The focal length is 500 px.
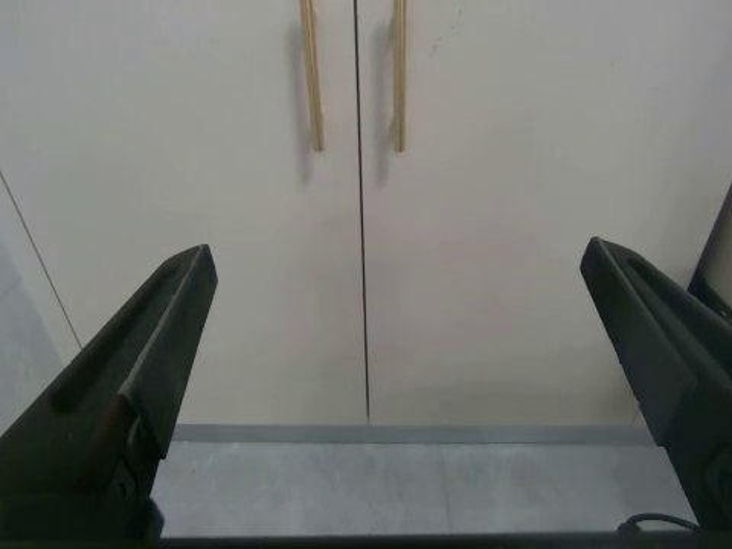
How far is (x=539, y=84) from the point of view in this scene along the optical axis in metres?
0.474

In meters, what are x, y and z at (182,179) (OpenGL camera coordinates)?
(-0.197, 0.102, -0.535)

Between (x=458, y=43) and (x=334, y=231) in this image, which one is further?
(x=334, y=231)

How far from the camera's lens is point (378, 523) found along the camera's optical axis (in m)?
0.736

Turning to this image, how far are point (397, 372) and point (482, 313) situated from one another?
0.149m

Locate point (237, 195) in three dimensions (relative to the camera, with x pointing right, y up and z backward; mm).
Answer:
(-140, 85, -544)

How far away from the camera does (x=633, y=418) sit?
2.419ft

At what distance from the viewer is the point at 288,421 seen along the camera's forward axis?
75.3 centimetres

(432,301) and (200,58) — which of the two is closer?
(200,58)

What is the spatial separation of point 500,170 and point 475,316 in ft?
0.646

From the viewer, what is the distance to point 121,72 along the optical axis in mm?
474

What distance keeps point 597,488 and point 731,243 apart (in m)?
0.430

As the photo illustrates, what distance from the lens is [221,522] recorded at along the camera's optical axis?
0.739 m

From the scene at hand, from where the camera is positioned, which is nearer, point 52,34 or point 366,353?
point 52,34

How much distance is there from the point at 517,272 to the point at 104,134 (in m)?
0.479

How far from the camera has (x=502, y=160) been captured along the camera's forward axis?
20.34 inches

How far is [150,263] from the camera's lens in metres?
0.596

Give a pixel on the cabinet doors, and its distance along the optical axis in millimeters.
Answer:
(488, 227), 563 millimeters
